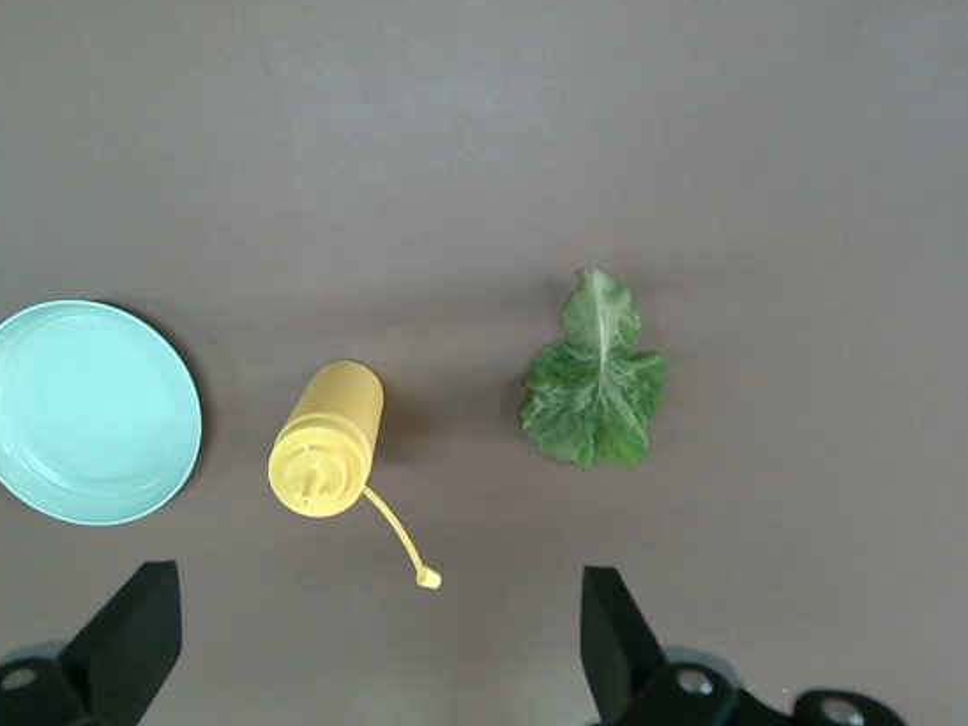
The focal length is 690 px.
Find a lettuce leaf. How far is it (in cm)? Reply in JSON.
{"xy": [596, 391], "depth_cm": 56.5}
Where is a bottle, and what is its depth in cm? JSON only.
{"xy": [320, 458], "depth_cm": 41.5}
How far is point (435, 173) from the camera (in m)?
0.546
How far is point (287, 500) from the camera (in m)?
0.427
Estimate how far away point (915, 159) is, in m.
0.534
